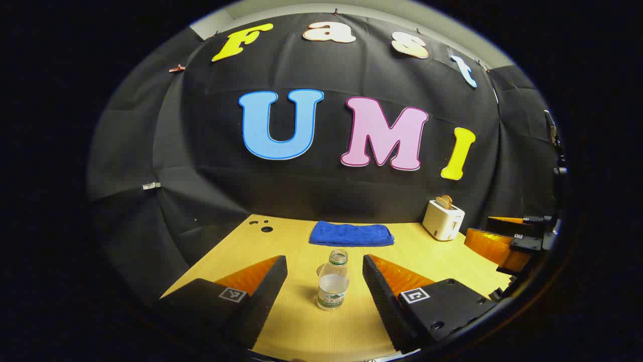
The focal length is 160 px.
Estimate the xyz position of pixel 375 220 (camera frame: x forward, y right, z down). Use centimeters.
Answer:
(72.9, 23.6, 19.5)

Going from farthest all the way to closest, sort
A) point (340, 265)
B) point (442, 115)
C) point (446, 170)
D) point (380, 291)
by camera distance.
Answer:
point (446, 170) > point (442, 115) > point (340, 265) > point (380, 291)

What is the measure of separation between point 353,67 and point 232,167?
0.697 meters

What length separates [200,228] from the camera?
2.008 feet

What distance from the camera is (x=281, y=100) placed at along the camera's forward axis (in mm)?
530

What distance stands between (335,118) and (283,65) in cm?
35.7

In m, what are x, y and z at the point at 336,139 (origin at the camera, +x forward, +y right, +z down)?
(0.584, 0.040, -0.188)

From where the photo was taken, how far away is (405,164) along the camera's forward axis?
61.0 cm

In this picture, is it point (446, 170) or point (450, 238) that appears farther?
point (446, 170)

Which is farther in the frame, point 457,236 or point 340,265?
point 457,236

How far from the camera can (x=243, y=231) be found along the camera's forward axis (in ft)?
2.004

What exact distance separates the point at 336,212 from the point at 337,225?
6.6cm

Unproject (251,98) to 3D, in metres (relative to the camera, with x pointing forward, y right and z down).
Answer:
(0.517, -0.294, -0.390)

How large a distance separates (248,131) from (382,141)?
52.2 centimetres

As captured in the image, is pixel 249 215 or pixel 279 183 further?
pixel 249 215

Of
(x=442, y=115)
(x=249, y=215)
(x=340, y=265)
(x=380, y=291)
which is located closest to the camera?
(x=380, y=291)

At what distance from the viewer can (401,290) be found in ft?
0.243

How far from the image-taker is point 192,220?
23.02 inches

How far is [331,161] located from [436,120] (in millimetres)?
520

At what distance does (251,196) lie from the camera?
2.228 feet

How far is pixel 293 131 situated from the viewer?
57.2 cm

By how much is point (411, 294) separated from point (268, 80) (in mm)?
752

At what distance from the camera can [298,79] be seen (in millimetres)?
501
